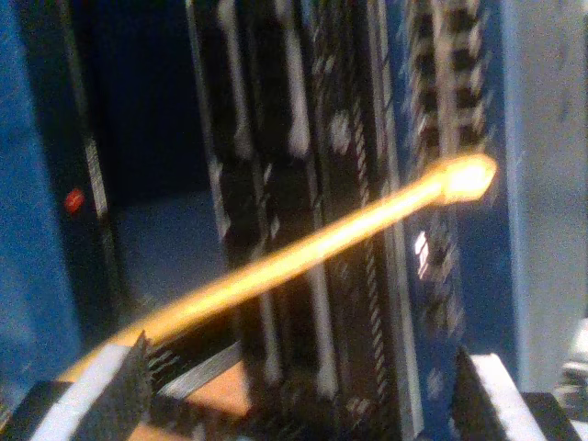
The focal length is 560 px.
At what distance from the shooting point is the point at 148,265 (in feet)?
1.097

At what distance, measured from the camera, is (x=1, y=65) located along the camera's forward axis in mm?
258

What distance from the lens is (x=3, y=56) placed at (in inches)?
10.13

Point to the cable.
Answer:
[303,249]

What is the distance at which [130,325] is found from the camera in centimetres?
32.8

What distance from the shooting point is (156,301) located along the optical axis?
0.342 meters
